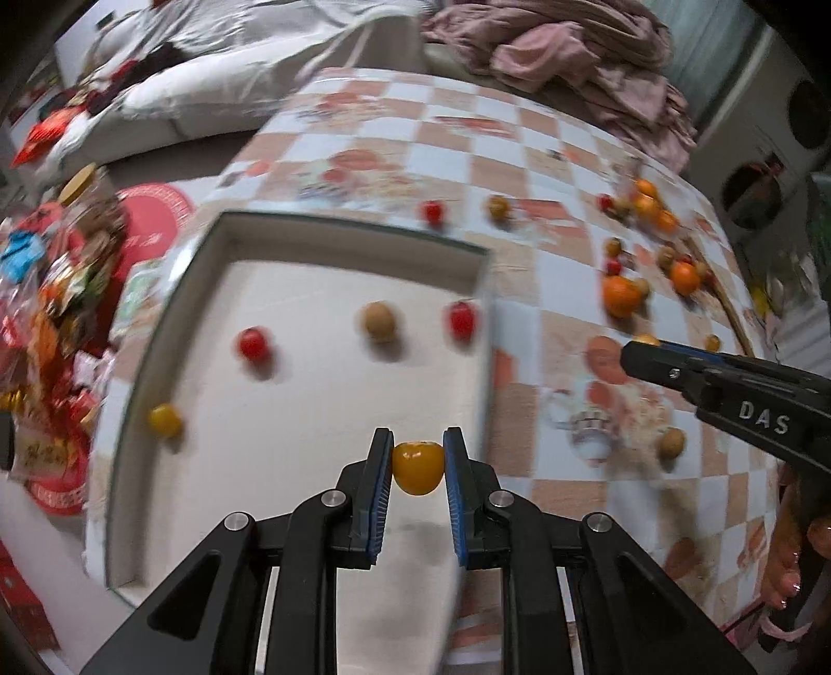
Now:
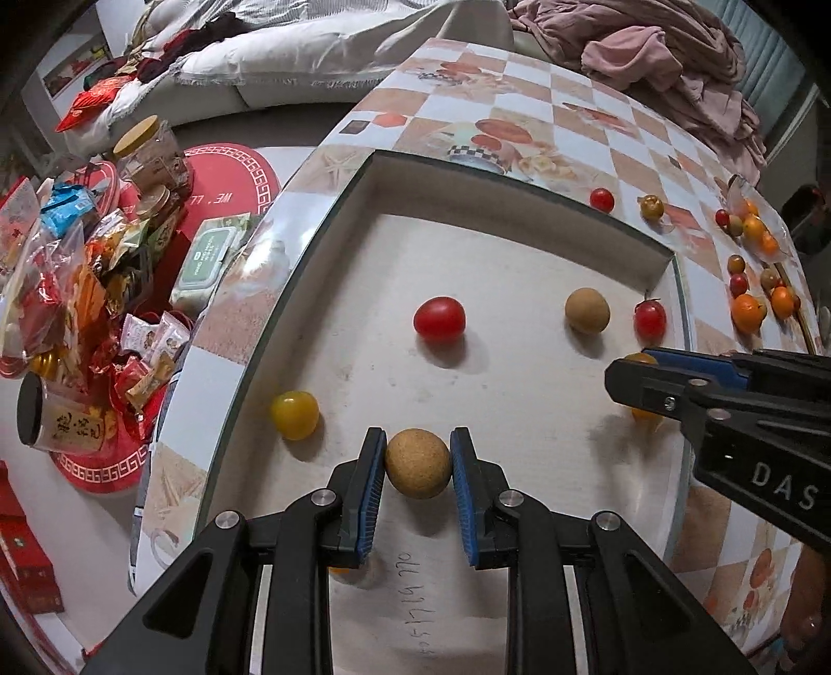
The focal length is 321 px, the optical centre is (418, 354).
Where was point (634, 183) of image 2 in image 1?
[490, 185]
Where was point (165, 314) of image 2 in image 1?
[107, 351]
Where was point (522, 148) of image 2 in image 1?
[369, 175]
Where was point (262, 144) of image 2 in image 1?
[202, 173]
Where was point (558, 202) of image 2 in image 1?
[364, 227]
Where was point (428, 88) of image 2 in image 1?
[302, 127]
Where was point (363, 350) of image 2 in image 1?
[210, 371]
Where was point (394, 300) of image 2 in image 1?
[232, 331]
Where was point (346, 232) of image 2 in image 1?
[204, 280]
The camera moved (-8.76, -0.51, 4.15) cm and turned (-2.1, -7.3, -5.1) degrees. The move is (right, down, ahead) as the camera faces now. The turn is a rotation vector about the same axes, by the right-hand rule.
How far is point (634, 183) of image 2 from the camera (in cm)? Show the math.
Same point in image 1: (490, 185)
Lens distortion: too large to triangulate
Estimated depth ≈ 22.6 cm
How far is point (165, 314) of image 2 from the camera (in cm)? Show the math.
Same point in image 1: (107, 351)
Lens distortion: too large to triangulate
Estimated depth ≈ 31.0 cm
